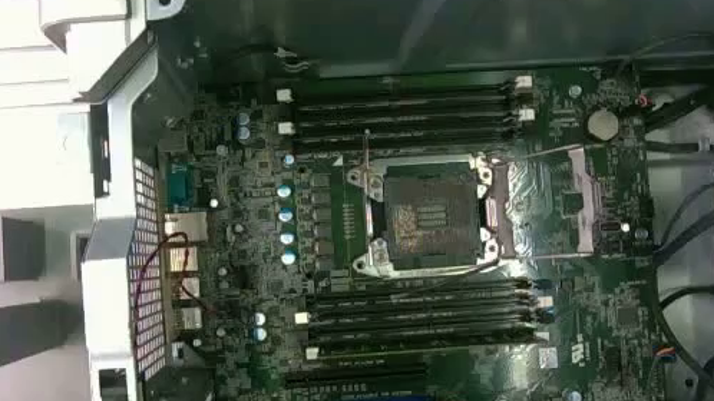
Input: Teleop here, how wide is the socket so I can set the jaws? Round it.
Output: 6 cm
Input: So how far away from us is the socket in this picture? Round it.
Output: 36 cm
